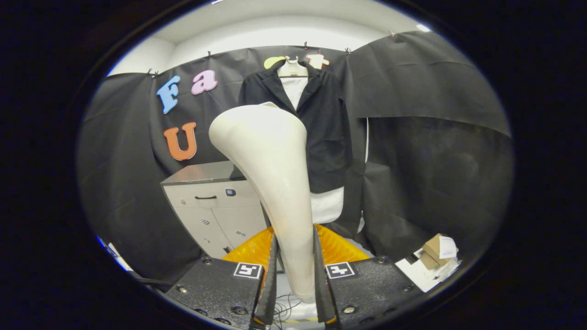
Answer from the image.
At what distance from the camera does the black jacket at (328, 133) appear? 54.8 centimeters.
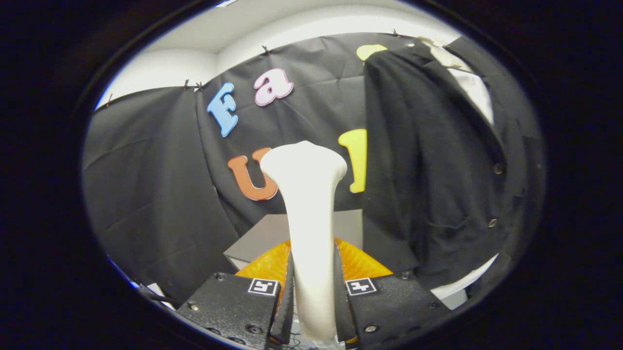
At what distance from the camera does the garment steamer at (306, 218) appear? 11.8 centimeters.
